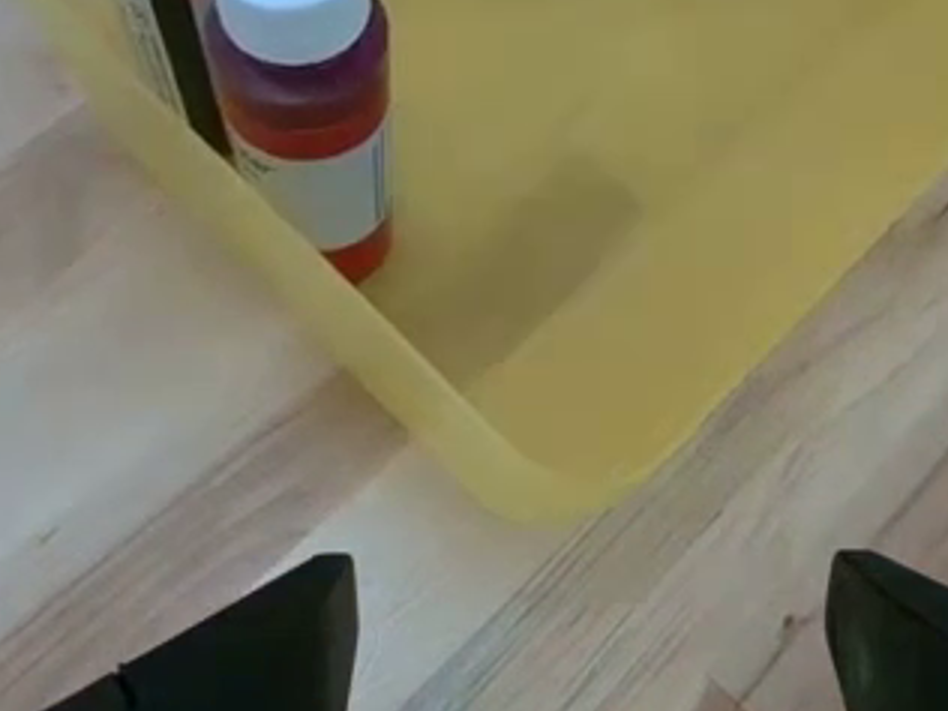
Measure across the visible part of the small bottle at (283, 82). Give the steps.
Actual size ≈ 3.1 cm
Edges: (218, 85), (389, 79)
Apparent size = √((389 - 218)² + (85 - 79)²) = 171 px
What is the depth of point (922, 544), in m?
0.24
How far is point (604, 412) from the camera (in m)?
0.25
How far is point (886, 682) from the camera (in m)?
0.09
